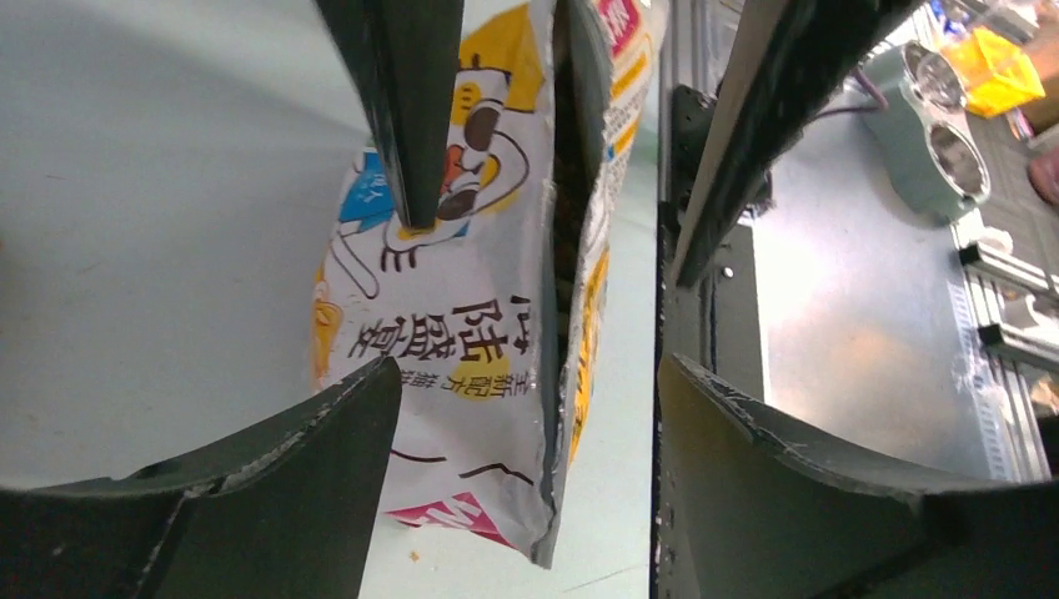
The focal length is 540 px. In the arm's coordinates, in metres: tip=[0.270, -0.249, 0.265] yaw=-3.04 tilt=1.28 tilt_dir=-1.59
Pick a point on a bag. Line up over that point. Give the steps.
Bag: pixel (468, 298)
Where the gripper would land: (474, 405)
Offset right in the image ≈ -0.003 m
Offset up in the image ≈ 0.042 m
Image right, in the arm's axes = (cos(yaw), sin(yaw)) = (cos(-3.04), sin(-3.04)) = (-0.995, -0.101)
Image up, in the arm's axes = (-sin(yaw), cos(yaw)) = (0.101, -0.995)
Move = offset right × image right + offset up × image up = -0.003 × (-0.995, -0.101) + 0.042 × (0.101, -0.995) = (0.007, -0.041) m
New position = tip + move = (0.270, -0.249) + (0.007, -0.041) = (0.277, -0.290) m
Distance to move = √(0.007² + (-0.041)²) = 0.042 m
Already lined up (within 0.02 m)? 0.042 ≥ 0.02, so no
